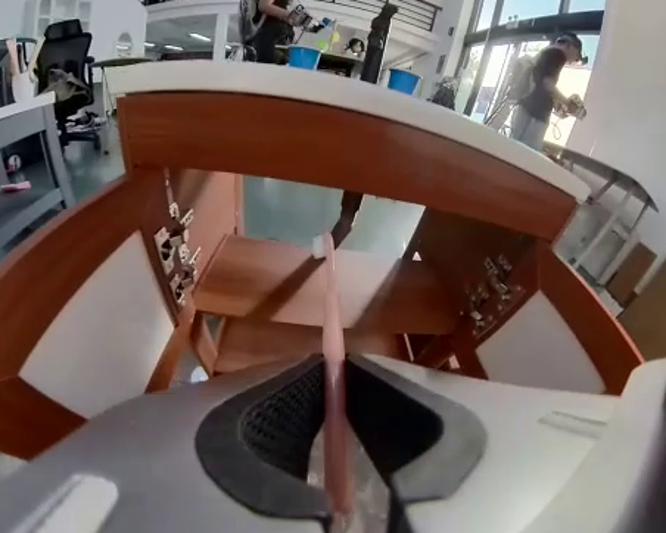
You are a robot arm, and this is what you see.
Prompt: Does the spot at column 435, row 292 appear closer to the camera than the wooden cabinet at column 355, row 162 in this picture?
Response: No.

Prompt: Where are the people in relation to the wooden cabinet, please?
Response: Behind the cabinet

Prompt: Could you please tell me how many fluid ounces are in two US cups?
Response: There are 16 US fluid ounces in two US cups.

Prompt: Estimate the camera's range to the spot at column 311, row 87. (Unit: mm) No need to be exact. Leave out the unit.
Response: 145

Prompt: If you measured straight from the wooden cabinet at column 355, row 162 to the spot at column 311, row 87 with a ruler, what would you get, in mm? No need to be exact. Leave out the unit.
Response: 74

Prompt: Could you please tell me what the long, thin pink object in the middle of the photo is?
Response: It is a toothbrush.

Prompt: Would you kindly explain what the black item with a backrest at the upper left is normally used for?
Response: It is an office chair, normally used for sitting at a desk.

